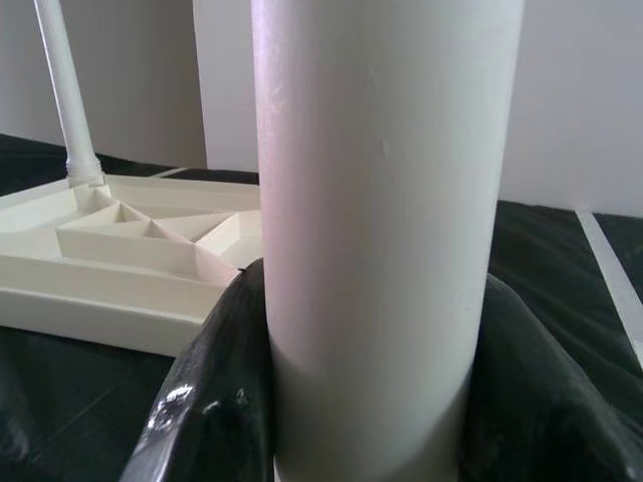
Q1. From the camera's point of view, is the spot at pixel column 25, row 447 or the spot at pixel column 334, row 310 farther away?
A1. The spot at pixel column 25, row 447 is further.

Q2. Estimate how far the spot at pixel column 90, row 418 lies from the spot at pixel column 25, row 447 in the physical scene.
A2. ~3.3 cm

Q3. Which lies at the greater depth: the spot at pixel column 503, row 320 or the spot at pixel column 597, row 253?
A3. The spot at pixel column 597, row 253 is further.

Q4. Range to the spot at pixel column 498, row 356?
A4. It's 6.0 cm away.

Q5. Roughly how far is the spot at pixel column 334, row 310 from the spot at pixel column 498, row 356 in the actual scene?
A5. I get 2.6 cm.

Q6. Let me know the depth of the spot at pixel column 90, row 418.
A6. Maybe 25.0 cm.

